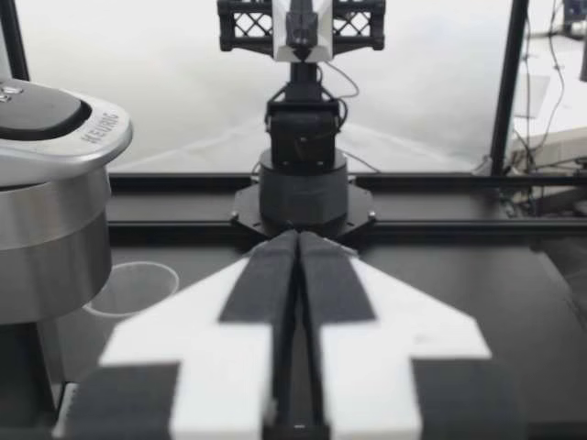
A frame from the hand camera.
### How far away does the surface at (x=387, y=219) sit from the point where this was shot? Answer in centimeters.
About 81.0 centimetres.

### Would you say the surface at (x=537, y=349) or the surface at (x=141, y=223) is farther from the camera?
The surface at (x=141, y=223).

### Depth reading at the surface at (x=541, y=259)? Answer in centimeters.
About 73.4 centimetres.

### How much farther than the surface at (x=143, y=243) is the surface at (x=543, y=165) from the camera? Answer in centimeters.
About 33.3 centimetres.

